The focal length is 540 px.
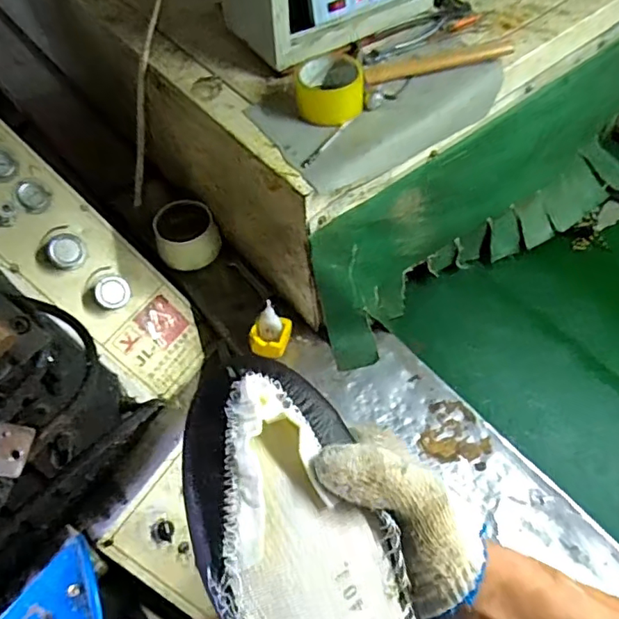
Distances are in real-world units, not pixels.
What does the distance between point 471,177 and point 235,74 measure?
0.42 metres

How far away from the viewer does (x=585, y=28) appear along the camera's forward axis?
846 mm

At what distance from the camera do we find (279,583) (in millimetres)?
245

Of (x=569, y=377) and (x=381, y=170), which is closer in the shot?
(x=381, y=170)

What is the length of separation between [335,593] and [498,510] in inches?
24.45

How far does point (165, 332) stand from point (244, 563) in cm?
78.5

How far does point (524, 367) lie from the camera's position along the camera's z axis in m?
0.99

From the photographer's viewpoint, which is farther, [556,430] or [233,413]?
[556,430]

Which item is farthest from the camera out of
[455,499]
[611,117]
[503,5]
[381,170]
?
[611,117]

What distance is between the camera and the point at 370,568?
0.26m

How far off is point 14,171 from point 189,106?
13.14 inches

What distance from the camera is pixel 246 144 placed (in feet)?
2.38

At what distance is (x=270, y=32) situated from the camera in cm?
73.4

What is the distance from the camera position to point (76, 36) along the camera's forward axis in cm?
116.7

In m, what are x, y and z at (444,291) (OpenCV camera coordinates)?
(0.261, -0.034, 1.039)

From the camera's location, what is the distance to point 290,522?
0.26 metres

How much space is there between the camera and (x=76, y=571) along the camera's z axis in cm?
60.8

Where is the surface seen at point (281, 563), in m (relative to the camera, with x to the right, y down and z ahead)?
(-0.013, 0.118, 0.248)

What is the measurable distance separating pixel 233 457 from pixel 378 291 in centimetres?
68.5

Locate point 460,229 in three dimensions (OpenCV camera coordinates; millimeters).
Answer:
(275, -146, 979)

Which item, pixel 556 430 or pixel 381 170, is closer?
pixel 381 170

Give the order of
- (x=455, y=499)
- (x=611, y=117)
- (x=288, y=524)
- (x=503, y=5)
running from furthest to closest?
(x=611, y=117) > (x=503, y=5) > (x=455, y=499) > (x=288, y=524)

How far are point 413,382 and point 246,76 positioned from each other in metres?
0.55
